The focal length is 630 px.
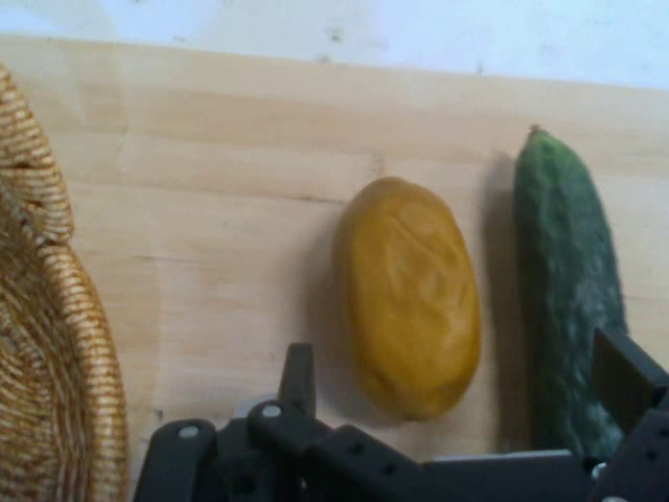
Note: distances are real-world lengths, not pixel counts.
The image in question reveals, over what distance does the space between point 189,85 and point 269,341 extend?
0.134 m

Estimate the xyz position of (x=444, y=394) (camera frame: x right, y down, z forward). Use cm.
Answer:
(4.0, 5.3, 23.2)

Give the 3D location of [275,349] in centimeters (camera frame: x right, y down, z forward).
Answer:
(-2.7, 4.5, 28.2)

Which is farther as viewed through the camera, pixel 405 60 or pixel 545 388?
pixel 405 60

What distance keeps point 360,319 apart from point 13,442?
5.88 inches

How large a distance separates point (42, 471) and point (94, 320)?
0.317ft

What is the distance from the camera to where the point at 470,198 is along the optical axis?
1.012 feet

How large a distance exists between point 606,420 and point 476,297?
0.066 m

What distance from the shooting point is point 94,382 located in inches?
7.50

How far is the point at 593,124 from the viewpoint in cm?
32.4

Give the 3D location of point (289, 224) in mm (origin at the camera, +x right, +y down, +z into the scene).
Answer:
(-22, -12, 299)

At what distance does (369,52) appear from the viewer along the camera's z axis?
327mm

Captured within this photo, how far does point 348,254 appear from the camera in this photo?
24.5cm

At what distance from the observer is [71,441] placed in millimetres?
253

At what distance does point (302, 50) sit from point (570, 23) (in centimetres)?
14.3

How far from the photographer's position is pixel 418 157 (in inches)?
12.31

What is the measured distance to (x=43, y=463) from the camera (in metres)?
0.254

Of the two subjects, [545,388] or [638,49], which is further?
[638,49]

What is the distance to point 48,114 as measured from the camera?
306 mm

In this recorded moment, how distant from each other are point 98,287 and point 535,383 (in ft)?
0.633
